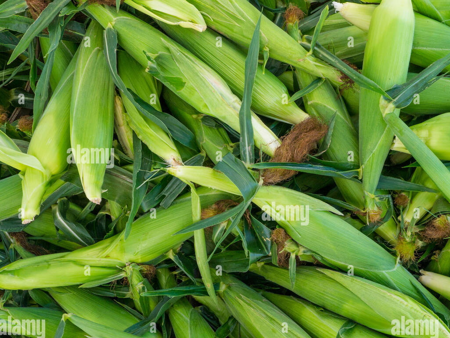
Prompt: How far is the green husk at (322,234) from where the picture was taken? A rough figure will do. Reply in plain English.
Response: Estimated at 534 millimetres.

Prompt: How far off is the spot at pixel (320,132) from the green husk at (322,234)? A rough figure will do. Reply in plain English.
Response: It's about 90 millimetres.

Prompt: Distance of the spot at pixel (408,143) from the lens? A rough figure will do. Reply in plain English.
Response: Roughly 539 millimetres from the viewpoint.

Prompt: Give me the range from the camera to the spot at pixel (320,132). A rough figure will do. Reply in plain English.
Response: About 556 millimetres.

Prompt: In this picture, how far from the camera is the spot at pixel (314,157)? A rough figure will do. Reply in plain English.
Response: It's about 547 millimetres away.

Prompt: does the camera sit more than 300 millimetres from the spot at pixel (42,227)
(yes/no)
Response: yes

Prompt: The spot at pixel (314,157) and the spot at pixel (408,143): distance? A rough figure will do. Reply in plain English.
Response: 77 millimetres

